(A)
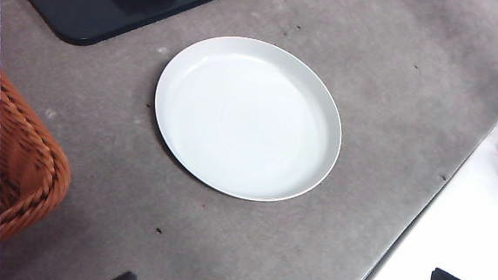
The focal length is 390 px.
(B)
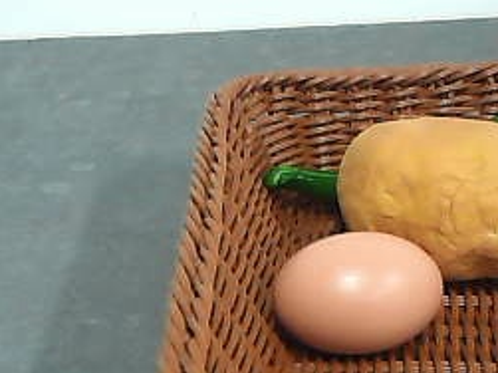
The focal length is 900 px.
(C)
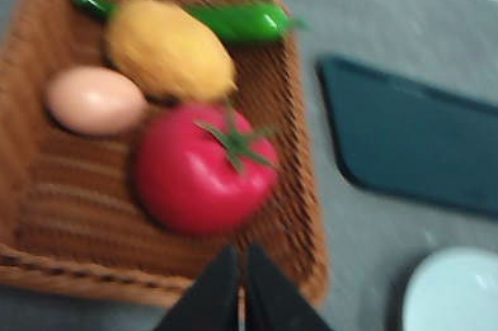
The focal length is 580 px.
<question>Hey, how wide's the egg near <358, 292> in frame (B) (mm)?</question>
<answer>58</answer>
